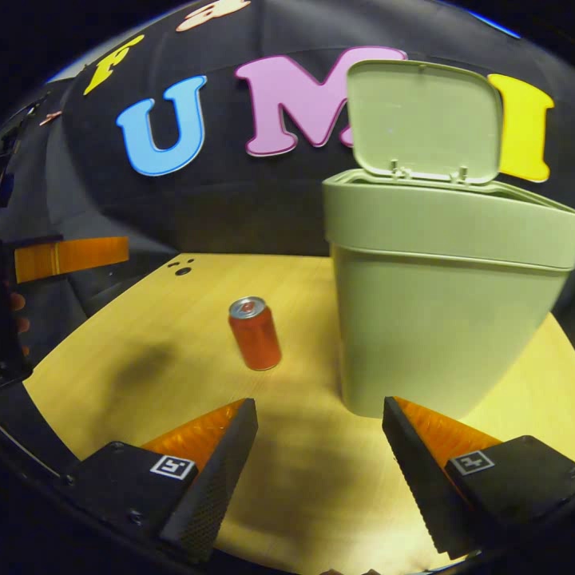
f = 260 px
Input: How wide is the orange-red pop can seen at (255, 333) from the gripper's point of view (centimetres)?
Output: 6.0
Input: In this image, which is closer: the pale green bin seen at (443, 304) or the wooden desktop seen at (163, 375)?
Output: pale green bin
